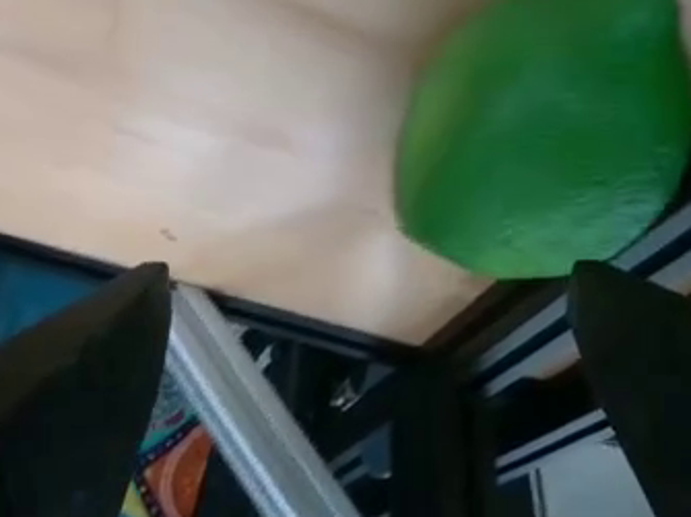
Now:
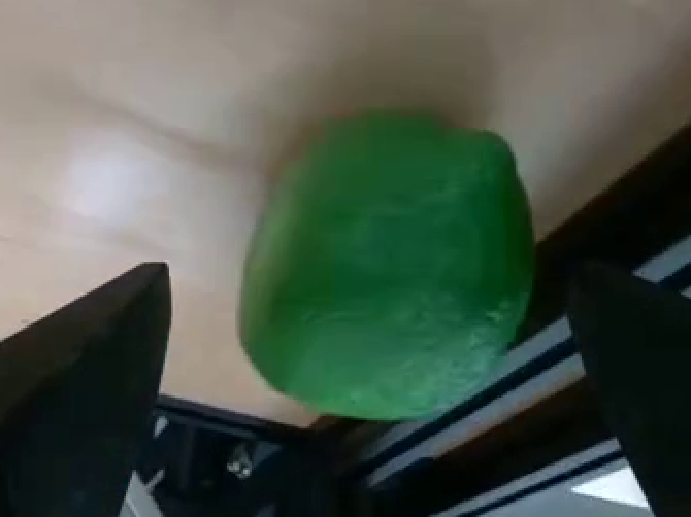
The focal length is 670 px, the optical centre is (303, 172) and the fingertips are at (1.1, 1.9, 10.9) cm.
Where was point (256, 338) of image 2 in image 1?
[413, 208]
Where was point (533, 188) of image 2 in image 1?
out of view
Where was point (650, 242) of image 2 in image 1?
out of view
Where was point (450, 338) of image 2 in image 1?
[612, 193]
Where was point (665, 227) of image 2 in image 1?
out of view
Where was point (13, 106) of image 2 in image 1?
out of view
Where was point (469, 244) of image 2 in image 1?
[628, 100]
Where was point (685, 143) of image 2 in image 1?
out of view
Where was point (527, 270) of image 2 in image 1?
[686, 129]
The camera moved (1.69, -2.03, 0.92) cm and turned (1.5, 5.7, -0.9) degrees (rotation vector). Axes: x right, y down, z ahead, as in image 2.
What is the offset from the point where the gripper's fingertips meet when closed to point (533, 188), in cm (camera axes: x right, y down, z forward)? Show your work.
Same point in image 1: out of view, so can't triangulate
Depth ~ 13.3 cm
Right of the camera = (x - centre x) * depth / focal length = (533 - 303) * 13.3 / 670 = 4.6 cm
Down from the camera = (y - centre y) * depth / focal length = (188 - 172) * 13.3 / 670 = 0.3 cm
From the fingertips = (right, down, depth) - fingertips = (4.6, 0.3, 13.3) - (1.1, 1.9, 10.9) = (3.5, -1.6, 2.4) cm
Between the fingers? no
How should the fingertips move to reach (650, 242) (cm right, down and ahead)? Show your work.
Same point in image 1: out of view, so can't triangulate
Depth ~ 12.1 cm
Right of the camera = (x - centre x) * depth / focal length = (650 - 303) * 12.1 / 670 = 6.3 cm
Down from the camera = (y - centre y) * depth / focal length = (242 - 172) * 12.1 / 670 = 1.3 cm
From the fingertips = (right, down, depth) - fingertips = (6.3, 1.3, 12.1) - (1.1, 1.9, 10.9) = (5.2, -0.6, 1.2) cm
Between the fingers? no
